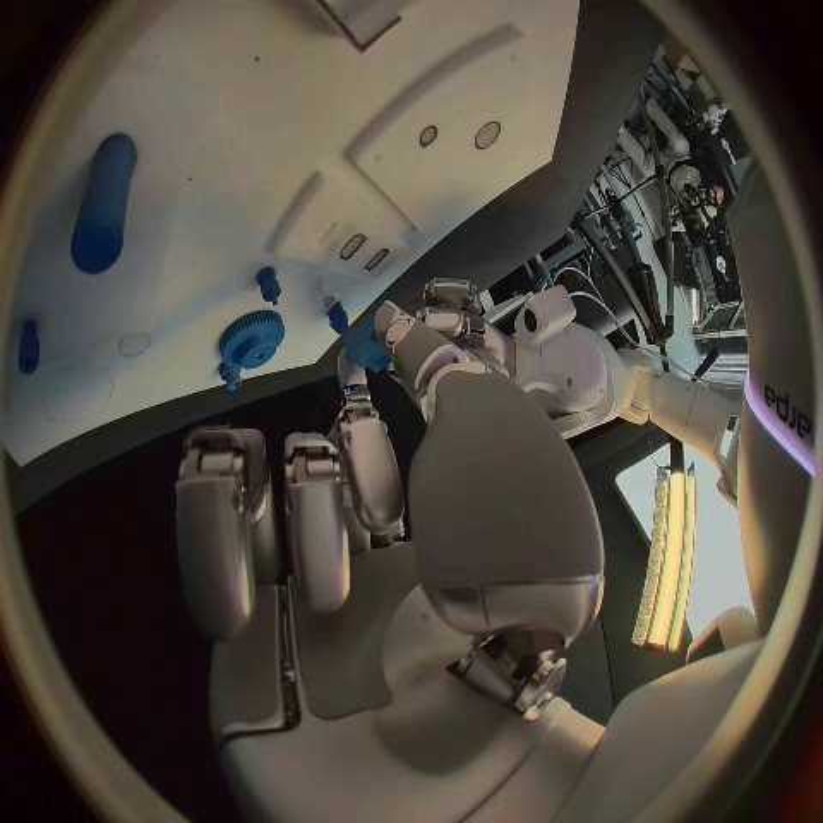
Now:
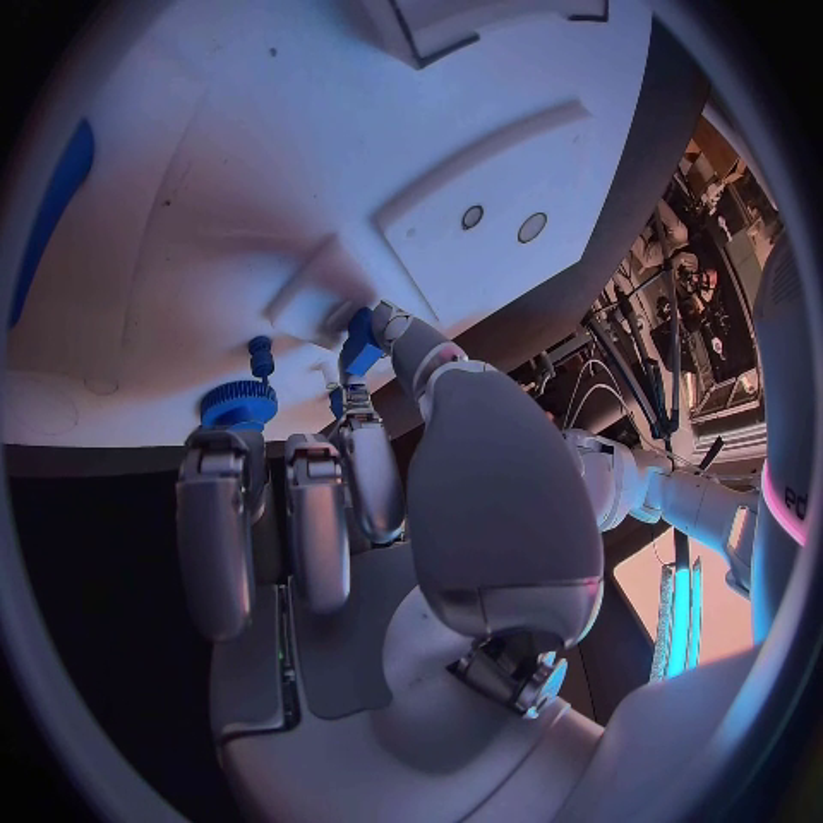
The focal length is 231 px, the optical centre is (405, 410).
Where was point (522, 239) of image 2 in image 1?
[480, 146]
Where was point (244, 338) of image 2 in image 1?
[253, 271]
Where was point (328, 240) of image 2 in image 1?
[313, 178]
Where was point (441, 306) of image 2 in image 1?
[416, 214]
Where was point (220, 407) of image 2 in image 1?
[237, 338]
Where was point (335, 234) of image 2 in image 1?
[318, 171]
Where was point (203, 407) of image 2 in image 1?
[222, 343]
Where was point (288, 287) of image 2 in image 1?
[286, 220]
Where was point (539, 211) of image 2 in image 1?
[491, 121]
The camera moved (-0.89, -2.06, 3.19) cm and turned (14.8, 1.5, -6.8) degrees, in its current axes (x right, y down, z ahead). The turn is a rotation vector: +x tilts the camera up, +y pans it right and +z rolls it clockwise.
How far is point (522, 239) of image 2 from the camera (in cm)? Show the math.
Same point in image 1: (480, 146)
Lens distortion: too large to triangulate
Estimated depth ~ 12.1 cm
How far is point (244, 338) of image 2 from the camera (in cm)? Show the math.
Same point in image 1: (253, 271)
Lens distortion: too large to triangulate
Estimated depth ~ 10.8 cm
